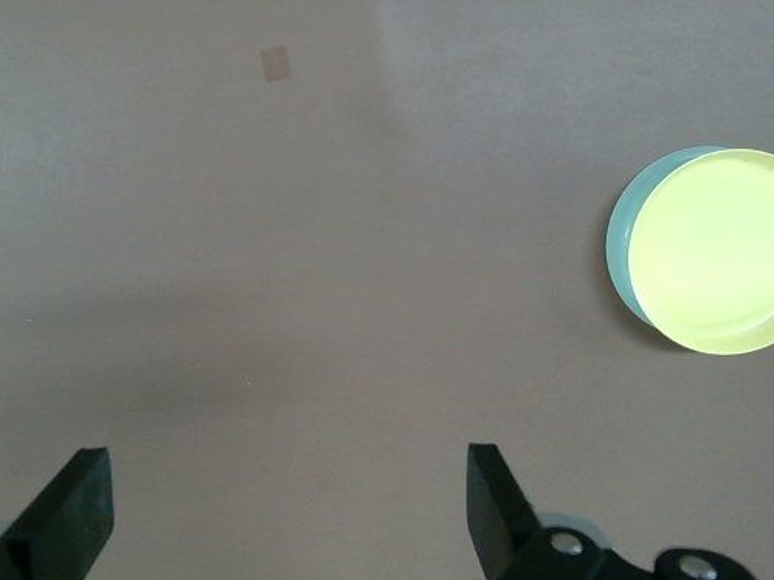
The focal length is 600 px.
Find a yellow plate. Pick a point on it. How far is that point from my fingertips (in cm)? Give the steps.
Where the fingertips would meet: at (291, 457), depth ≈ 16.4 cm
Yellow plate: at (725, 239), depth ≈ 54.7 cm
Ahead = object depth − fingertip depth = 54.7 − 16.4 = 38.3 cm
Right of the fingertips ≈ 37.4 cm
Down from the fingertips ≈ -5.3 cm
Total distance = √(ahead² + right² + down²) = √(38.3² + 37.4² + (-5.3)²) = 53.8 cm
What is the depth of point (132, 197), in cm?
56.2
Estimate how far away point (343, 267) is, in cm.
56.6
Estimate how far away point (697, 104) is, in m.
0.545
